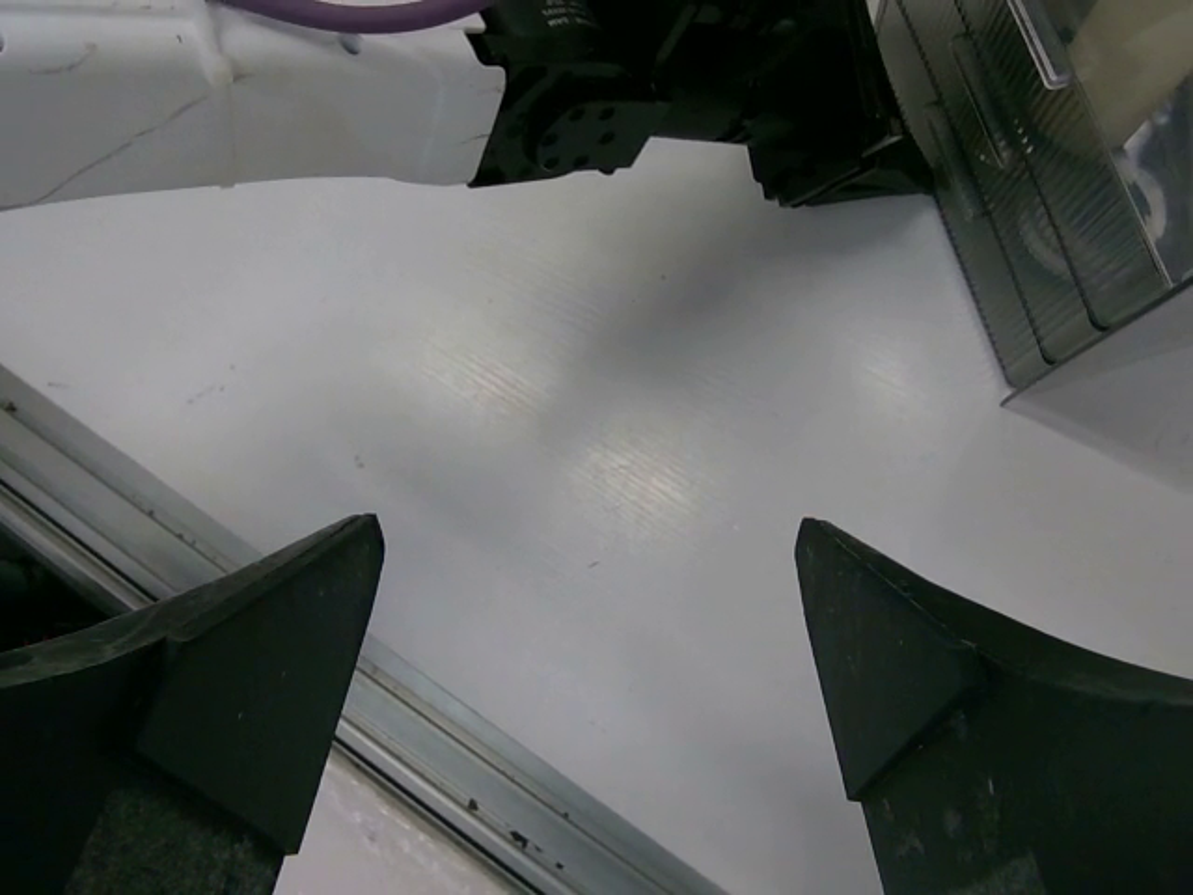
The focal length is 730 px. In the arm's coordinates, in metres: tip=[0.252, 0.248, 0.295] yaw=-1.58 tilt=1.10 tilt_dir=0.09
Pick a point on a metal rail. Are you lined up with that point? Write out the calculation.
Metal rail: at (466, 746)
Where the gripper would land, going straight down: (694, 580)
Error right in the picture: about -0.134 m
Error up in the picture: about -0.095 m
Picture right, in the arm's axes = (cos(yaw), sin(yaw)) = (cos(-1.58), sin(-1.58)) = (-0.009, -1.000)
Picture up, in the arm's axes = (-sin(yaw), cos(yaw)) = (1.000, -0.009)
Move = error right * picture right + error up * picture up = -0.134 * (-0.009, -1.000) + (-0.095) * (1.000, -0.009) = (-0.094, 0.135) m
Goal = tip + move = (0.252, 0.248) + (-0.094, 0.135) = (0.158, 0.383) m
Length of the move = sqrt((-0.094)^2 + 0.135^2) = 0.165 m
Lined up (within 0.02 m)? 0.165 >= 0.02, so no
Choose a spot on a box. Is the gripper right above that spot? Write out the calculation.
Box: at (1044, 206)
Where the gripper would land, going straight down: (694, 580)
Error right in the picture: about 0.162 m
Error up in the picture: about 0.153 m
Picture right, in the arm's axes = (cos(yaw), sin(yaw)) = (cos(-1.58), sin(-1.58)) = (-0.009, -1.000)
Picture up, in the arm's axes = (-sin(yaw), cos(yaw)) = (1.000, -0.009)
Move = error right * picture right + error up * picture up = 0.162 * (-0.009, -1.000) + 0.153 * (1.000, -0.009) = (0.152, -0.163) m
Goal = tip + move = (0.252, 0.248) + (0.152, -0.163) = (0.404, 0.085) m
Length of the move = sqrt(0.152^2 + (-0.163)^2) = 0.223 m
Lined up (within 0.02 m)? 0.223 >= 0.02, so no
